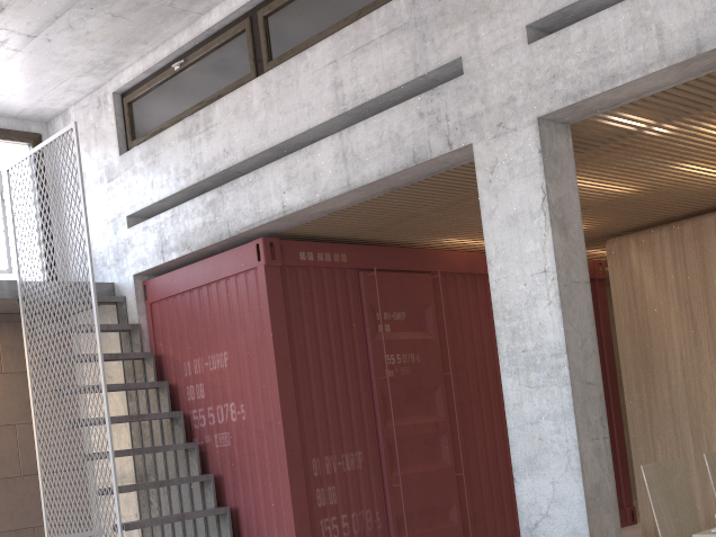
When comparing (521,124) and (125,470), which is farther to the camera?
(125,470)

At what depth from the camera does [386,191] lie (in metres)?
7.40

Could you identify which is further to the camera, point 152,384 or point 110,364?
point 110,364

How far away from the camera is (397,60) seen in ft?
22.7

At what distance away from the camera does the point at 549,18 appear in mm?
6029

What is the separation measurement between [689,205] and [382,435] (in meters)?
3.57

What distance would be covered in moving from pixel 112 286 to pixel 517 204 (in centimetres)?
500

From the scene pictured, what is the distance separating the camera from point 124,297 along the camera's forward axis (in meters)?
9.61

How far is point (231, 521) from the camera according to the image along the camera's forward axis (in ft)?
27.9

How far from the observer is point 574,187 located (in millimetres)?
6137

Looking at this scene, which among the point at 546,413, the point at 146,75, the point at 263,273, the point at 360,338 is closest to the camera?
the point at 546,413

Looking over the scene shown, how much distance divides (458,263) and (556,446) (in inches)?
163

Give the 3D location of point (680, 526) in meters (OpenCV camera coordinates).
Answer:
(1.60, 1.27, 4.68)

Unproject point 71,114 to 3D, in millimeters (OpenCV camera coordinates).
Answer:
(-2854, -1509, 10426)

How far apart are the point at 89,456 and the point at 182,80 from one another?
11.1ft

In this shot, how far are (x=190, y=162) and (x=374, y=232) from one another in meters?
1.68

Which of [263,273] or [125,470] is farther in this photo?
[125,470]

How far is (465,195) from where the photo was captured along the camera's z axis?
25.6ft

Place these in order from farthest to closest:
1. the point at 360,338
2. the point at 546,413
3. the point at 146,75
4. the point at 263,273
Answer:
the point at 146,75 > the point at 360,338 > the point at 263,273 > the point at 546,413

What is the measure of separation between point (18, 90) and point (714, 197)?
6.57 m

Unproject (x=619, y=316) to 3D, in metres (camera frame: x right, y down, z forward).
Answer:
(2.68, 0.49, 10.00)

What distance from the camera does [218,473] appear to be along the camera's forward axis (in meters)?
8.64

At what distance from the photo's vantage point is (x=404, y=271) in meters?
9.29
